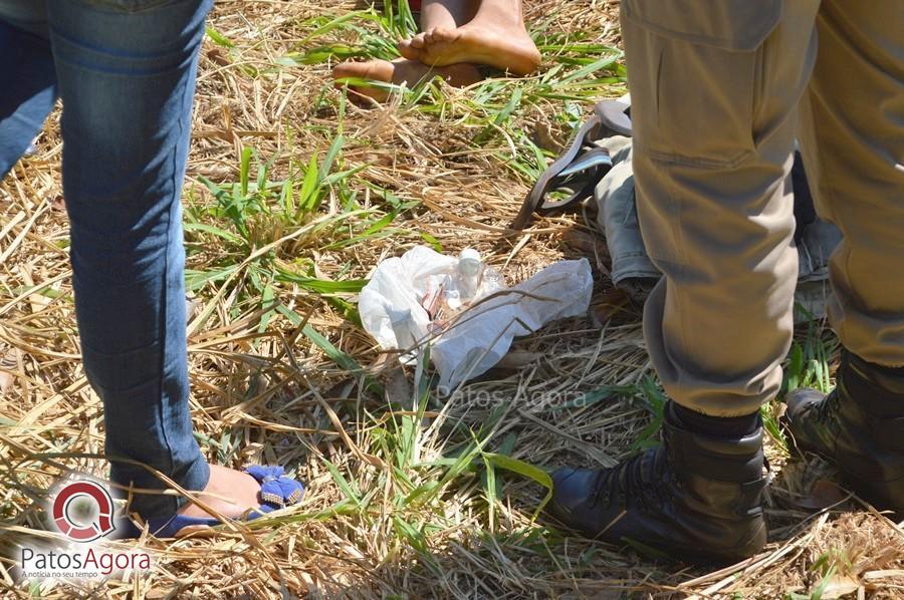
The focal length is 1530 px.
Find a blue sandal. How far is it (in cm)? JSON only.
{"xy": [269, 503], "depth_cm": 195.2}
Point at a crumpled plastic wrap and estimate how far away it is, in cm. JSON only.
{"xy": [473, 320], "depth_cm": 221.5}
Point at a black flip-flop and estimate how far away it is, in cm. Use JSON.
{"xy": [578, 164], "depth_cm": 244.7}
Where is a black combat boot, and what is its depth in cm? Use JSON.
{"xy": [673, 497], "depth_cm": 183.6}
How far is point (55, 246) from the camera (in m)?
2.36
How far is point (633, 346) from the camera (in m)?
2.21
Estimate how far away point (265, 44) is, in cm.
297.7
